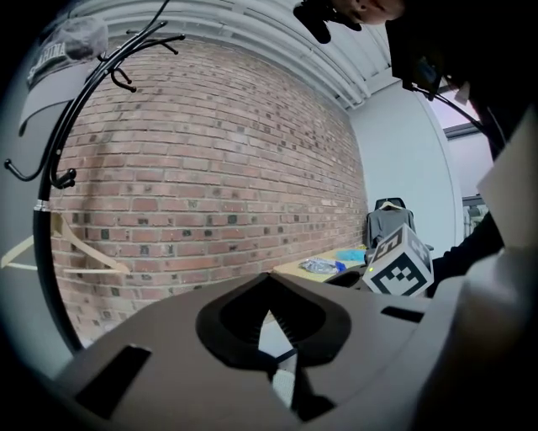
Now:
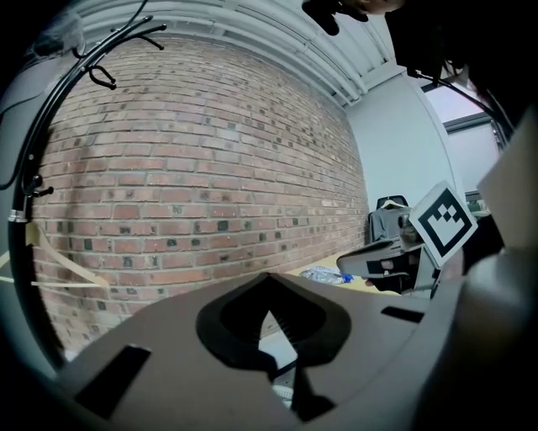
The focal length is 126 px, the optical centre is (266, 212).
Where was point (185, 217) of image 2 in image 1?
[199, 211]
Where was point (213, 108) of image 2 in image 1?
[224, 112]
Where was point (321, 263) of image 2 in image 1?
[319, 255]
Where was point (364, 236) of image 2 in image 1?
[362, 235]
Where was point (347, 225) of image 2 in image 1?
[345, 223]
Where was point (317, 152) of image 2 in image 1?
[319, 155]
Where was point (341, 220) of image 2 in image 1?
[340, 219]
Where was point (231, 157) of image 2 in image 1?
[240, 159]
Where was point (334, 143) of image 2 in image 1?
[335, 146]
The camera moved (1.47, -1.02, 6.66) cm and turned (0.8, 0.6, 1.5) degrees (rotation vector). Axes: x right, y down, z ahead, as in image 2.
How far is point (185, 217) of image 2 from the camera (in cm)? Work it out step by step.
In image 1: (199, 211)
Lens distortion: too large to triangulate
Depth by eye ≈ 41.1 cm
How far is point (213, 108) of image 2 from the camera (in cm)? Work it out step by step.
In image 1: (224, 112)
Lens distortion: too large to triangulate
Depth by eye ≈ 48.5 cm
